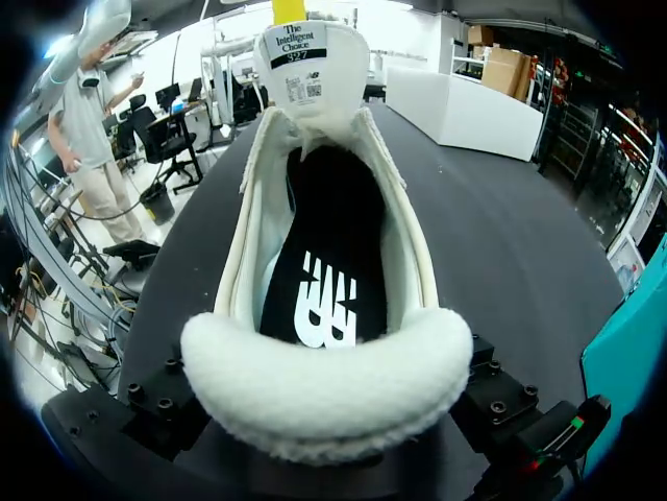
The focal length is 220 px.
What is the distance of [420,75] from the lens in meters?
0.340

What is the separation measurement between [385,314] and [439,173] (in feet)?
0.828

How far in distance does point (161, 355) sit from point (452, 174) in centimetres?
39.0

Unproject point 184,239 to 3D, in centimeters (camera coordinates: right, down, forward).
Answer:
(-15.8, -0.7, 19.3)

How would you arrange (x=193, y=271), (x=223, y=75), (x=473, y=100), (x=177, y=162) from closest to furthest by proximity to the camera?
(x=193, y=271) < (x=473, y=100) < (x=223, y=75) < (x=177, y=162)

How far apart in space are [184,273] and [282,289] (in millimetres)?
122

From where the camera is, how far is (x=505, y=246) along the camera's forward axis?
0.591 ft

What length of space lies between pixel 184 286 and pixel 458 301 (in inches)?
8.68

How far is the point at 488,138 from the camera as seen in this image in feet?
1.101

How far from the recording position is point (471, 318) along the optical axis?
0.133 metres

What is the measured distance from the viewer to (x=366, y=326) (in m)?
0.097

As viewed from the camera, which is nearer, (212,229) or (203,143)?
(212,229)

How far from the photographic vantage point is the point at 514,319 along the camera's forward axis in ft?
0.415

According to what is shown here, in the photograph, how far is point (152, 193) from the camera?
3.907 feet

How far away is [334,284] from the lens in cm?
11.2

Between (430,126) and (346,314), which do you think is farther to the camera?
(430,126)

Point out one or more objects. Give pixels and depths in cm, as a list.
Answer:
- black insole (334, 262): 12.1 cm

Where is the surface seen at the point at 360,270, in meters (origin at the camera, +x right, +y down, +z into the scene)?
(0.013, 0.013, 0.117)
